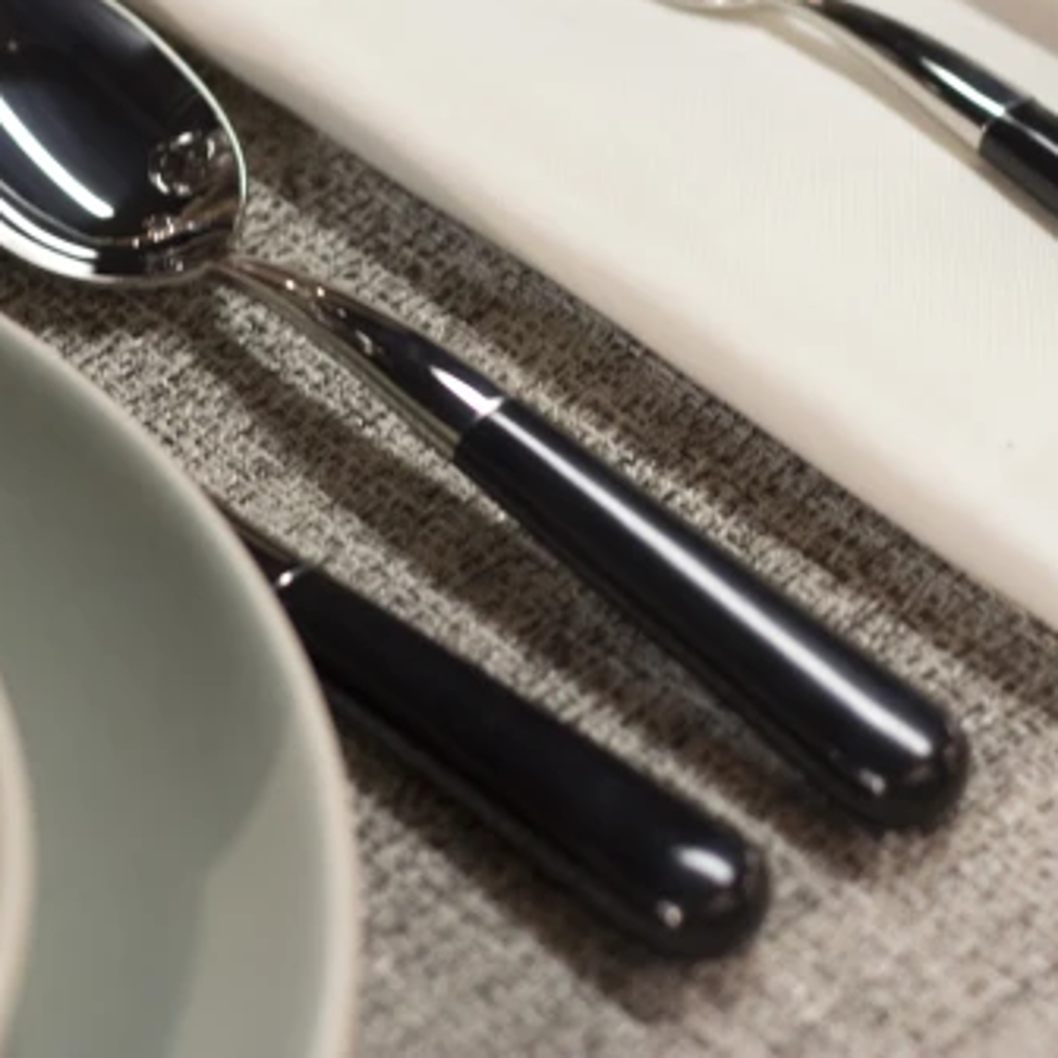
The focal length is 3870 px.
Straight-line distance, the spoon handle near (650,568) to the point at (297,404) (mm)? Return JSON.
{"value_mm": 71}
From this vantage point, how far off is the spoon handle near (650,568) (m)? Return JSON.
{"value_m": 0.467}
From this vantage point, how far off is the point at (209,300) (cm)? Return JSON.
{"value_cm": 53.2}
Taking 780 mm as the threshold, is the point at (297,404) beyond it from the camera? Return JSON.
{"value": false}
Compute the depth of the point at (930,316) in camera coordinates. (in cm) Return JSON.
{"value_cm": 51.0}
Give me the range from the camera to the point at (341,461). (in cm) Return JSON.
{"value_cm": 50.9}
